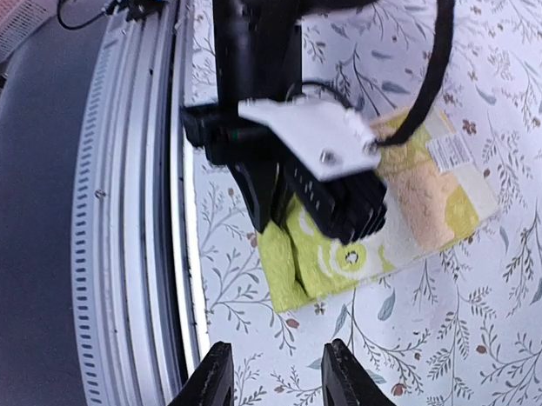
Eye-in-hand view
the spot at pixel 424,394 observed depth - 18.9 centimetres
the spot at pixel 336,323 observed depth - 22.3 centimetres
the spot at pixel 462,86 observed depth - 24.7 centimetres
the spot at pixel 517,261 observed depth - 19.7 centimetres
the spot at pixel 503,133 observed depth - 22.6 centimetres
